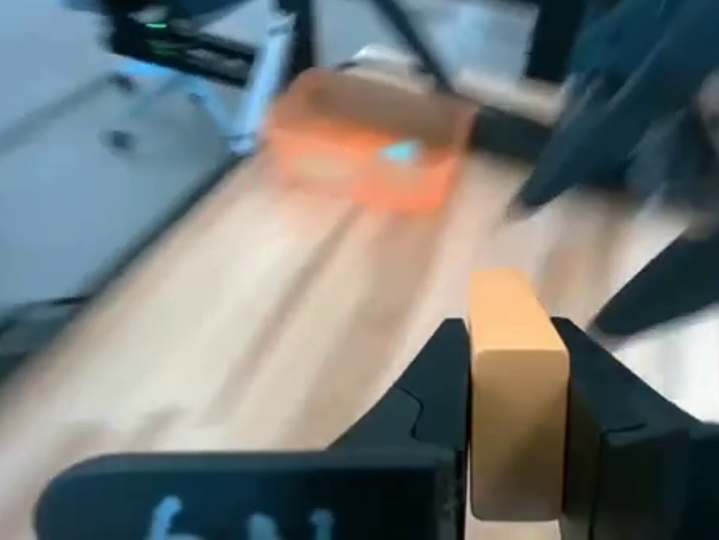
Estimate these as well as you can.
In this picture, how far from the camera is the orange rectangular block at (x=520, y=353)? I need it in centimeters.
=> Approximately 7.9 centimeters.
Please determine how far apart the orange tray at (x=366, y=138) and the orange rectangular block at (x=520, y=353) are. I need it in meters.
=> ~0.527 meters
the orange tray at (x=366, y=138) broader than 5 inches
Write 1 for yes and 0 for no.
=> 1
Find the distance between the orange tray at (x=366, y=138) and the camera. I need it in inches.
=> Roughly 22.7 inches from the viewpoint.
